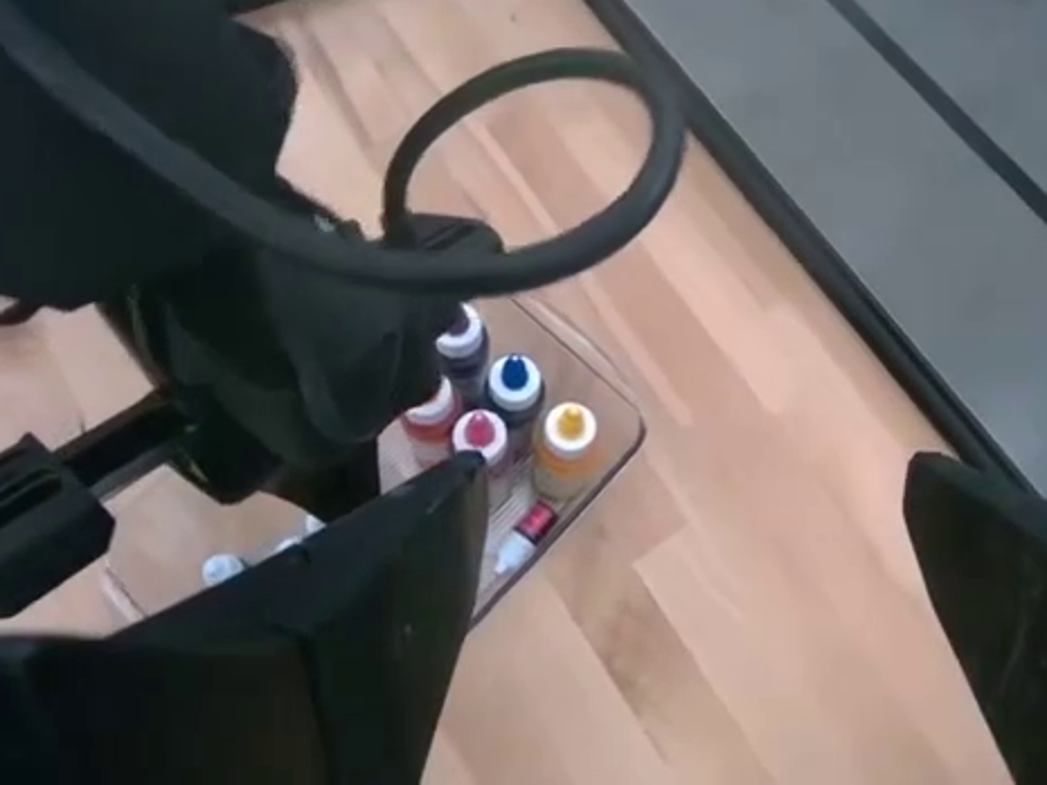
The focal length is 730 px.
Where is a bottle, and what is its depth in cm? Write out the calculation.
Location: (568, 466)
Endpoints: (537, 452), (595, 452)
Apparent size = 595 - 537 = 58 px
True size: about 3.3 cm
Distance = focal length * true size / apparent size = 730 * 3.3 / 58 = 41.5 cm
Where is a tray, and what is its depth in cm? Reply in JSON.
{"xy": [176, 527], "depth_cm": 42.1}
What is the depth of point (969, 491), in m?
0.091
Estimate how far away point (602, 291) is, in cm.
52.7
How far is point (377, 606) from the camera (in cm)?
6.9
